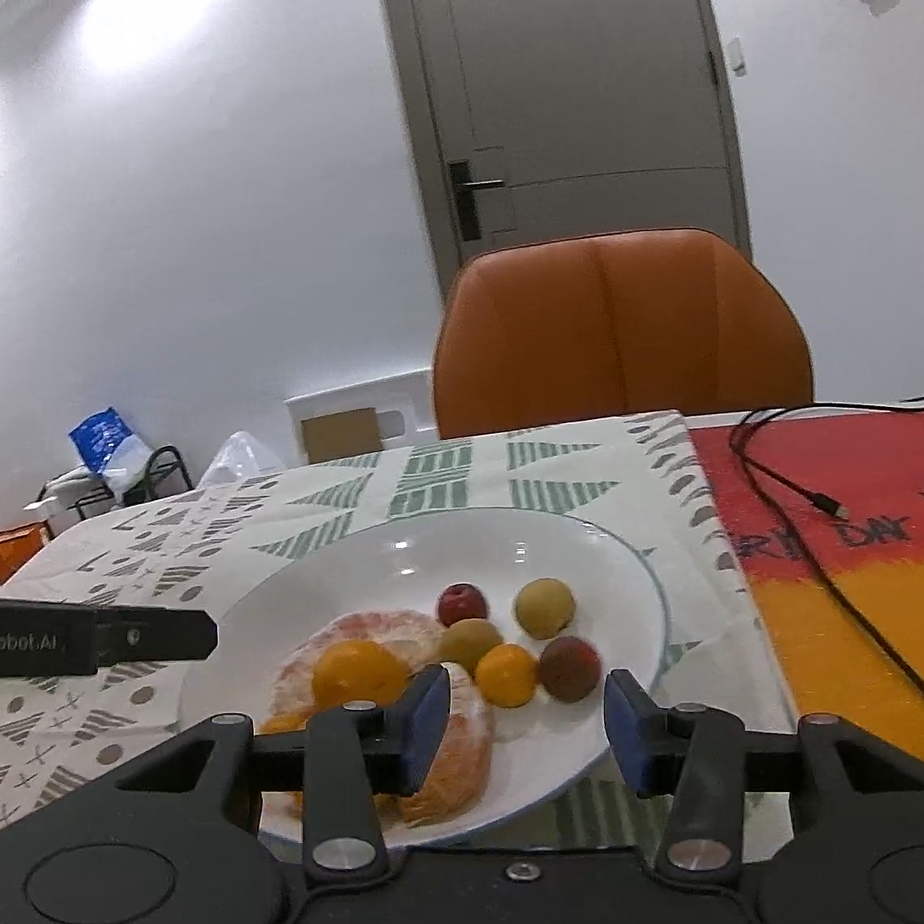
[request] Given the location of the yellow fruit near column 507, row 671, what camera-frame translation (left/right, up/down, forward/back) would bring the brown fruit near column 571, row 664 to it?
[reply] left by 2.5 cm; down by 0.3 cm; forward by 0.1 cm
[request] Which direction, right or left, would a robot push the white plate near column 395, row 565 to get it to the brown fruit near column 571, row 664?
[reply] right
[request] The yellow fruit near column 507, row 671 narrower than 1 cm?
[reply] no
